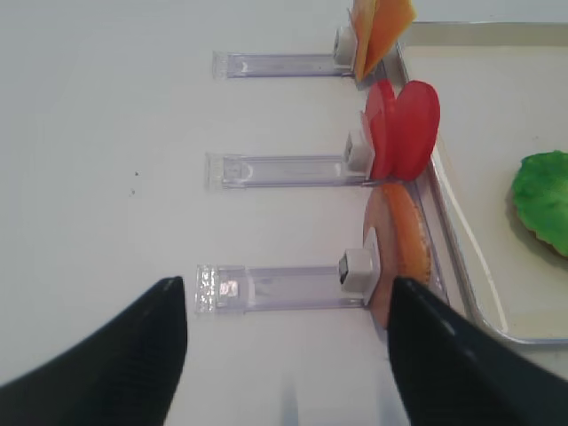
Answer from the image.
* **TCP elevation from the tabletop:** 7.7 inches
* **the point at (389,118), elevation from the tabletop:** 3.0 inches
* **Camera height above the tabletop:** 12.2 inches
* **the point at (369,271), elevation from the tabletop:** 1.7 inches
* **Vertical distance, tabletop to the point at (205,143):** 0.0 inches
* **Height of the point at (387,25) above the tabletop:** 2.4 inches
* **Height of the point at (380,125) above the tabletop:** 2.6 inches
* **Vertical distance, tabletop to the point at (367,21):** 2.8 inches
